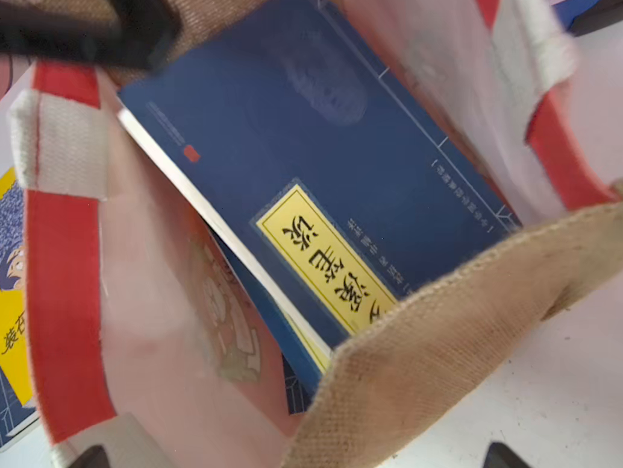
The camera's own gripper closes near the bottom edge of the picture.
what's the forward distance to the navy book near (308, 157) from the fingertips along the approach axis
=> Looks like 5.5 in.
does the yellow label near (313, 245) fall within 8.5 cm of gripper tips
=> nope
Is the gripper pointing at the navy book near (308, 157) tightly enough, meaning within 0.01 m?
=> nope
